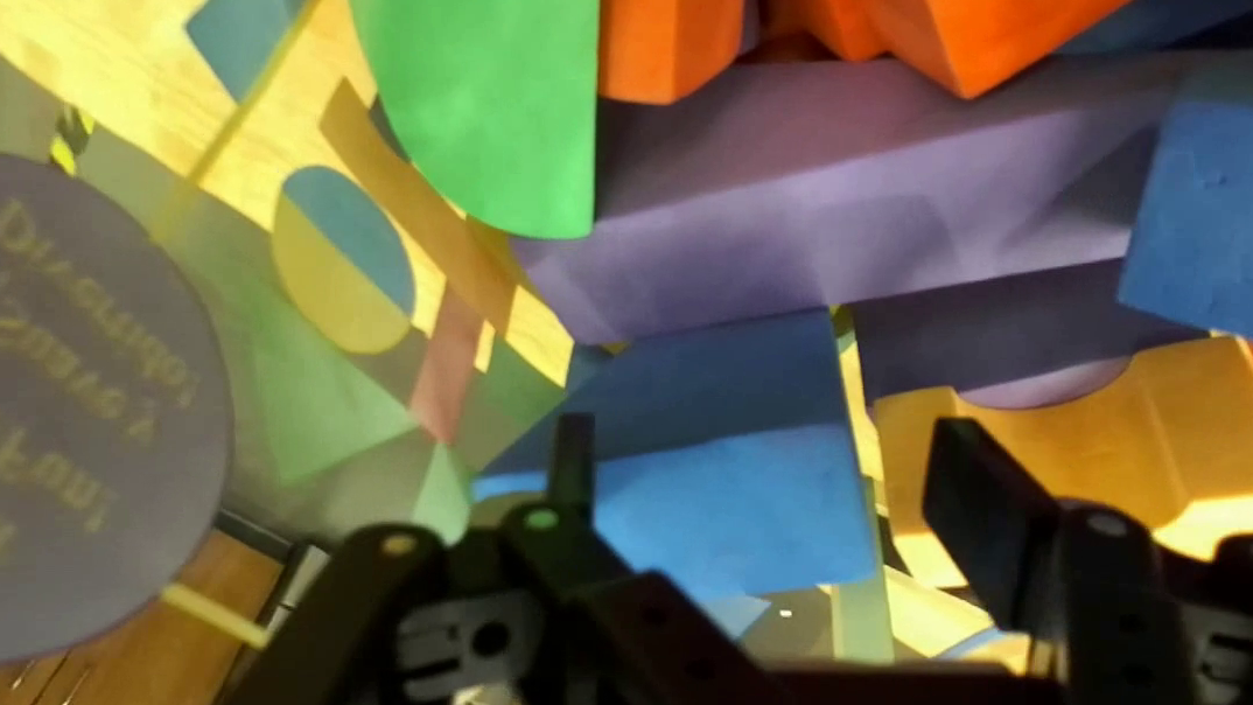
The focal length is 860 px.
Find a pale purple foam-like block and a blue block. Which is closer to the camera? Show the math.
Pale purple foam-like block: pixel (819, 186), depth ≈ 16.2 cm
Blue block: pixel (1245, 253), depth ≈ 12.7 cm
Compare the depths: 12.7 < 16.2
Answer: blue block
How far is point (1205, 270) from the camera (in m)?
0.131
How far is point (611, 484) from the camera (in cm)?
15.9
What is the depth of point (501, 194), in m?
0.171
